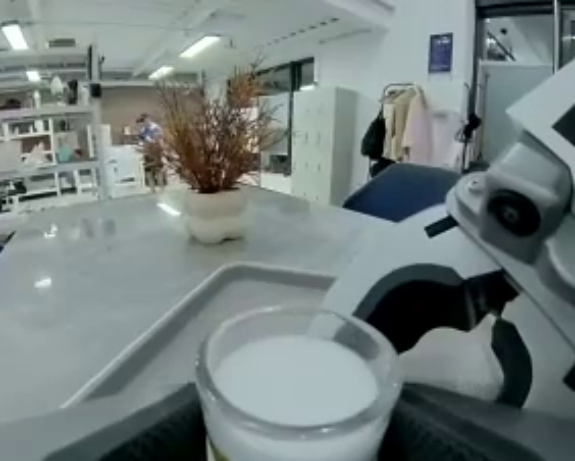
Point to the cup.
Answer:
(294, 406)

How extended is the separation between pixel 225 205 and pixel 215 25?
4.635 meters

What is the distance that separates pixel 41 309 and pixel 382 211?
88.4 centimetres

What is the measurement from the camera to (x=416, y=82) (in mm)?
3298

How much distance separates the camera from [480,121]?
2.571 metres

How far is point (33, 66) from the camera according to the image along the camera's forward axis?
186.6 centimetres

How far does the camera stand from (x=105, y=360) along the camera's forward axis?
218mm

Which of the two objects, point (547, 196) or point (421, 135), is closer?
point (547, 196)

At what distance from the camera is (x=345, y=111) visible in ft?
13.018

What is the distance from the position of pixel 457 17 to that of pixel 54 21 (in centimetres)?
477.2

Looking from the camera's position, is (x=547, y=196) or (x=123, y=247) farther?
(x=123, y=247)

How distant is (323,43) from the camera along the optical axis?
4.295m

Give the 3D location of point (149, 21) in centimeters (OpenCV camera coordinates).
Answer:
(-187.3, -284.7, 352.6)

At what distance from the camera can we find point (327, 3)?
2.833m

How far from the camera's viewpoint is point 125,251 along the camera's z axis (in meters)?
0.437

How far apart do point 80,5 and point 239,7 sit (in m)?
1.940

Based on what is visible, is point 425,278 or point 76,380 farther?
point 76,380

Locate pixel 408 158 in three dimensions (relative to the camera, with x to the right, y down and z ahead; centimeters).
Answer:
(129.6, -78.2, 311.1)
